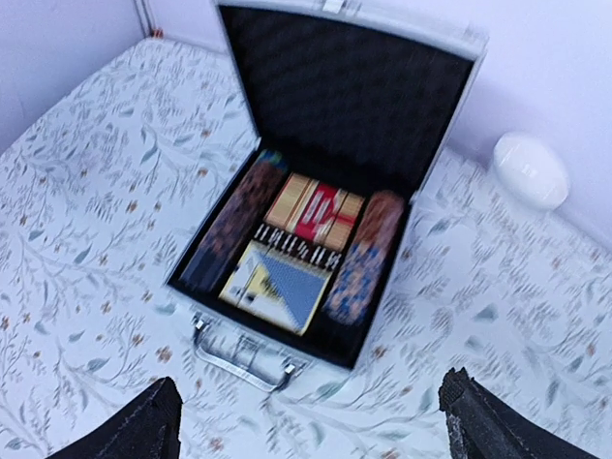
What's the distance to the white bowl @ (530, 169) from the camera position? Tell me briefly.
The range from the camera to the white bowl @ (530, 169) is 14.7 inches.

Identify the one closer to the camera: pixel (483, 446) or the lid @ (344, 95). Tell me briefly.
Between pixel (483, 446) and the lid @ (344, 95), the one that comes first in depth is pixel (483, 446).

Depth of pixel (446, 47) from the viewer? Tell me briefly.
The depth of pixel (446, 47) is 6.6 inches.

